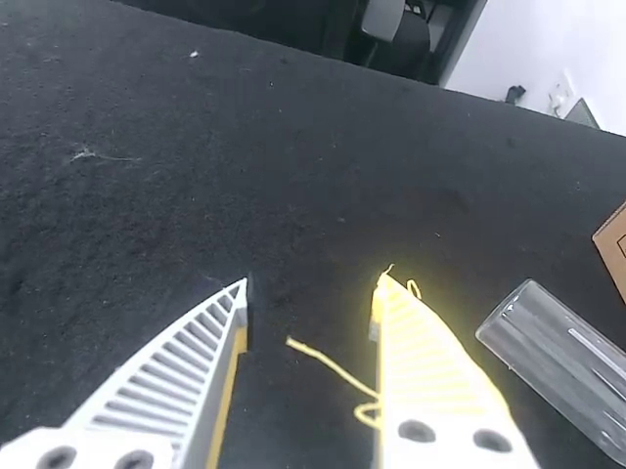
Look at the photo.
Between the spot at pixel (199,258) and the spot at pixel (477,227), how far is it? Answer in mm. roughly 190mm
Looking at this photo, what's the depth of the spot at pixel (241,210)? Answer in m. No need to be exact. roughly 0.27m
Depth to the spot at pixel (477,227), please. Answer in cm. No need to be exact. roughly 31cm
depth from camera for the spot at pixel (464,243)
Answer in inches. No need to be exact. roughly 12in
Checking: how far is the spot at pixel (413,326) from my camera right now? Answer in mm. roughly 111mm
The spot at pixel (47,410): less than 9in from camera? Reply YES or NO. YES
